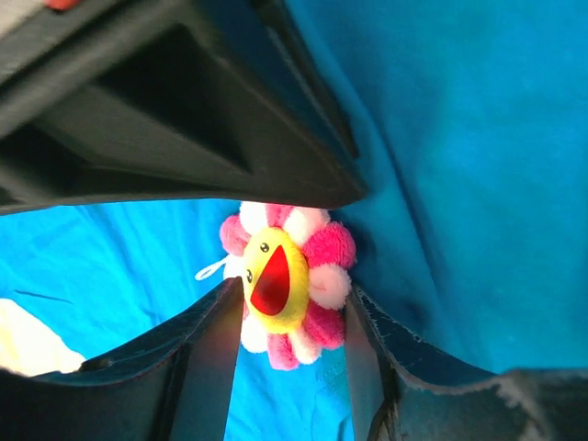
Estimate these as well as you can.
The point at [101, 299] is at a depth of 25 centimeters.
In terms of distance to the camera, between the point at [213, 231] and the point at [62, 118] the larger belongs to the point at [213, 231].
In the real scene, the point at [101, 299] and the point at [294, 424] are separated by 14 centimeters, point to point.
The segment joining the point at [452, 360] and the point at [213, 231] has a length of 13 centimeters.
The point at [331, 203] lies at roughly 12 centimeters from the camera.
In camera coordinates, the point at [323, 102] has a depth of 12 centimeters.
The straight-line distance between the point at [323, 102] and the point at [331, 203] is 3 centimeters.
